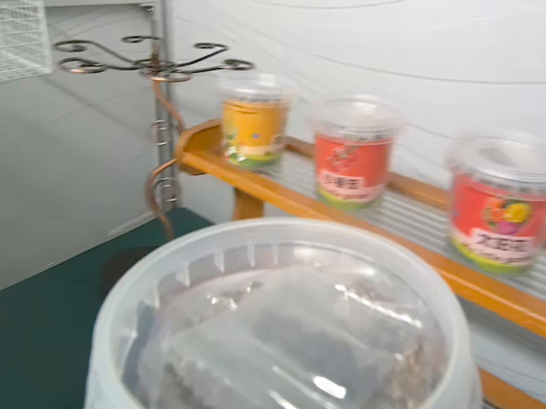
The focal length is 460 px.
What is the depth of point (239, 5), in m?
0.764
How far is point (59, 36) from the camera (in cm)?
71.1
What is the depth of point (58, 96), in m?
0.720
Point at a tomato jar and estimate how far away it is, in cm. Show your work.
Position in the image: (509, 172)
Opposite edges: (507, 135), (510, 271)
Span in pixels = √((510 − 507)² + (271 − 135)²) = 136 px
True span ≈ 7.9 cm
Depth = focal length × true span / span in pixels = 460 × 7.9 / 136 = 26.7 cm
